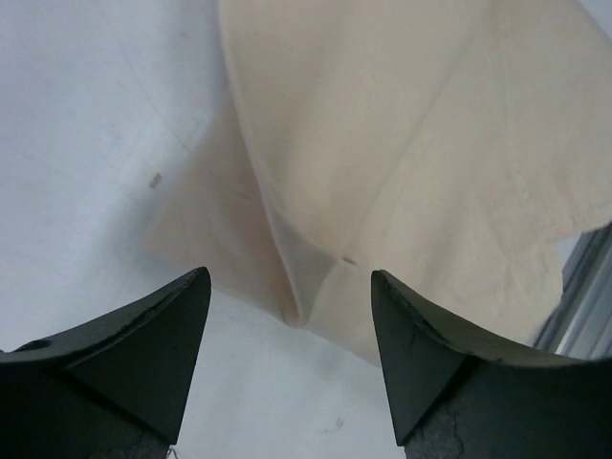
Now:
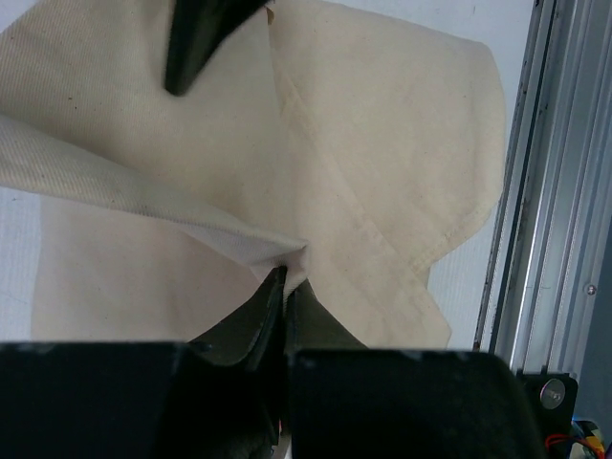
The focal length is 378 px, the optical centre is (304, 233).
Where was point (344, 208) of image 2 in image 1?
[503, 159]
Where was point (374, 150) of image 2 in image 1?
[544, 121]
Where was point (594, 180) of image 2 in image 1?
out of view
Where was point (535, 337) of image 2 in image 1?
hidden
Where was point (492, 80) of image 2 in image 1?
out of view
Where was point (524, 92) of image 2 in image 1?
out of view
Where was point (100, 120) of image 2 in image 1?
out of view
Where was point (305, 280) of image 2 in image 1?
on the gripper
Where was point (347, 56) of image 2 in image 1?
[555, 33]
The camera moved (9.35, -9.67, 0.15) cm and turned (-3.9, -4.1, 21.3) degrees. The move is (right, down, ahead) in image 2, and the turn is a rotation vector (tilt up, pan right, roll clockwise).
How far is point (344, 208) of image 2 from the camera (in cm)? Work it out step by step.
Same point in image 1: (503, 159)
Lens distortion: small
With the camera's turn undone = (503, 159) rotated by (3.9, 4.1, -21.3) degrees = (495, 52)
Parallax in y = 52 - 208 = -156 px
Pixels from centre = 52 - 233 = -181 px
Depth = (focal length * move down - pixels from centre * move ahead) / parallax = (378 * (-9.67) - (-181) * 0.15) / (-156) = (-3655.26 - (-27.15)) / (-156) = -3628.11 / (-156) = 23.3 cm
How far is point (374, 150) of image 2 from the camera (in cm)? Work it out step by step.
Same point in image 1: (544, 121)
Lens distortion: small
With the camera's turn undone = (544, 121) rotated by (3.9, 4.1, -21.3) degrees = (524, -5)
Parallax in y = -5 - 150 = -155 px
Pixels from centre = -5 - 233 = -238 px
Depth = (focal length * move down - pixels from centre * move ahead) / parallax = (378 * (-9.67) - (-238) * 0.15) / (-155) = (-3655.26 - (-35.7)) / (-155) = -3619.56 / (-155) = 23.4 cm
